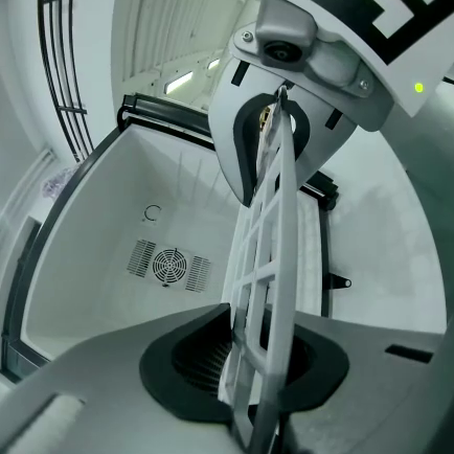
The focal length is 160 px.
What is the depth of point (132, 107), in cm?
20.5
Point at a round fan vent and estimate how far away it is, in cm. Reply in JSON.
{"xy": [167, 267], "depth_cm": 35.2}
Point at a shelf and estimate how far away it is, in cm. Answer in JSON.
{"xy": [271, 267], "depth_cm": 7.8}
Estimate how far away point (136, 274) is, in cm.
32.7
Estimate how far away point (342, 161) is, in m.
0.341
